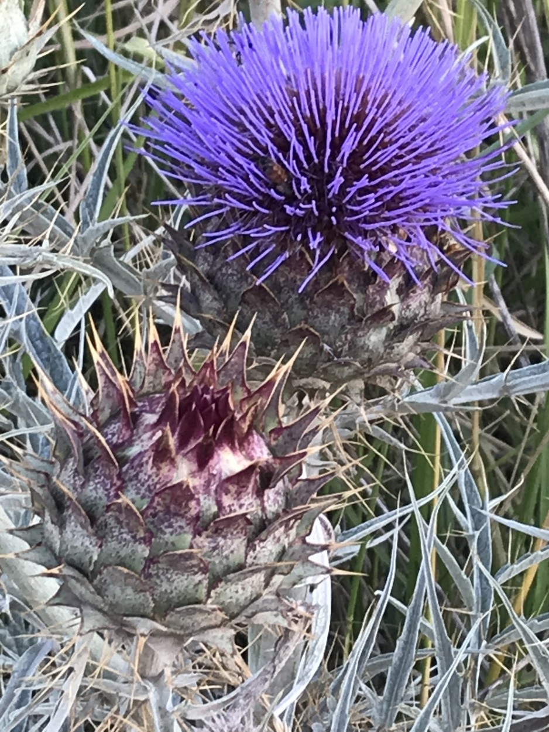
Tell me the width of the purple floret @ (x=329, y=140) in the real world. In centimetres, please.
7.0 centimetres

Find the distance between the purple floret @ (x=329, y=140) and the camera. In centimetres, please.
24.8 centimetres

